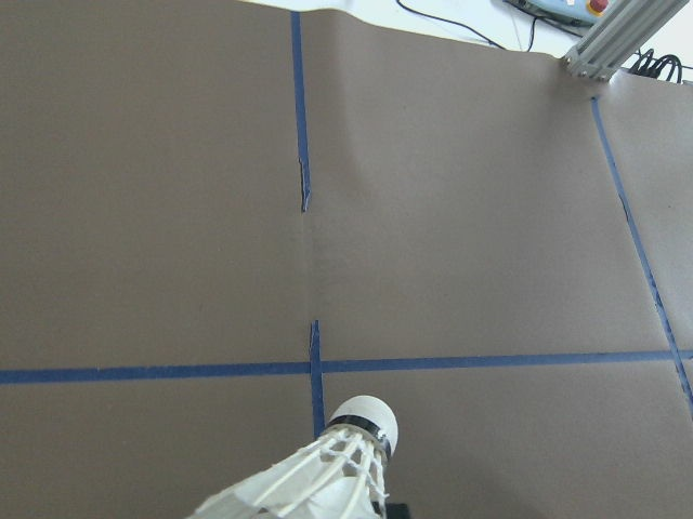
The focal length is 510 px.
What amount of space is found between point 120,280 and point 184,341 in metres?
0.072

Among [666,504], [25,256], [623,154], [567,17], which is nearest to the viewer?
[25,256]

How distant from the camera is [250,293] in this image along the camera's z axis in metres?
0.439

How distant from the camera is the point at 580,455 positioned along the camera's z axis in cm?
46.5

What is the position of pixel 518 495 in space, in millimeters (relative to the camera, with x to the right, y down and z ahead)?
(148, 196, 435)

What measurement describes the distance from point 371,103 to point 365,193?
0.377 feet

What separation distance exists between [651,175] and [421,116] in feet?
1.016

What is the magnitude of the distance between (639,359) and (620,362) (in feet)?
0.080

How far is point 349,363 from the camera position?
0.439 meters

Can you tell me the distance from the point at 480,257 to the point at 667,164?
1.082ft

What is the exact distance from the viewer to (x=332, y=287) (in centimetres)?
46.2

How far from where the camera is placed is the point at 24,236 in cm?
40.4

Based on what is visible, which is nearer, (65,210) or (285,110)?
(65,210)

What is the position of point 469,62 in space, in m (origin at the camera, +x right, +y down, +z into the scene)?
(0.152, -0.253, 0.623)

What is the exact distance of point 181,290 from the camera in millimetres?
424

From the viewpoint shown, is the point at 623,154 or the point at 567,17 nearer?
the point at 623,154

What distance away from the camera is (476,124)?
0.587 metres

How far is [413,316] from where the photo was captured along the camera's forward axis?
0.473 metres

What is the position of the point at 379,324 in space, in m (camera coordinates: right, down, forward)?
(0.031, 0.051, 0.461)

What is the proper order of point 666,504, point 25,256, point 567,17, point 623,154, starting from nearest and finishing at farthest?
point 25,256 < point 666,504 < point 623,154 < point 567,17

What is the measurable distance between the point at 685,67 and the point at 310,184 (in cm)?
73.0

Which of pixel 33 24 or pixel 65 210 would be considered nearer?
pixel 65 210

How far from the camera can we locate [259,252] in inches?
17.90
